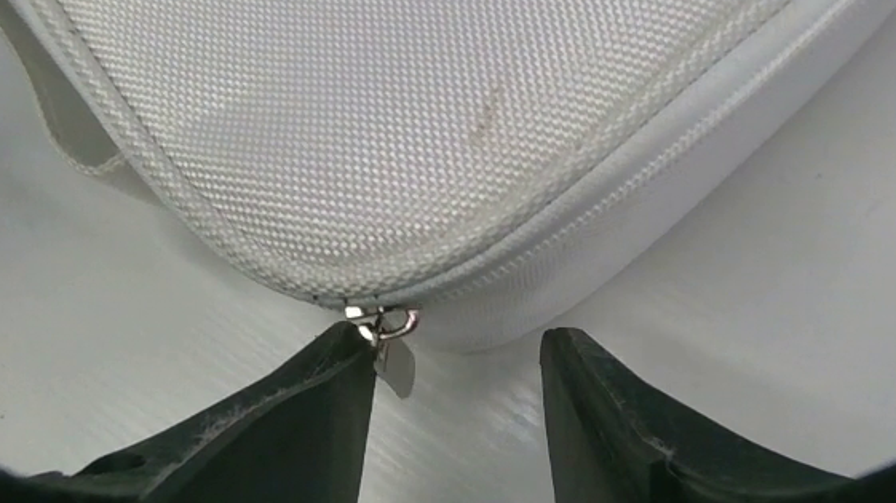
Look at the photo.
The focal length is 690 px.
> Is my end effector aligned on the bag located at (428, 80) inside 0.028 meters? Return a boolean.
False
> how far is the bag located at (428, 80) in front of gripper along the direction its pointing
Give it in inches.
~0.6 inches
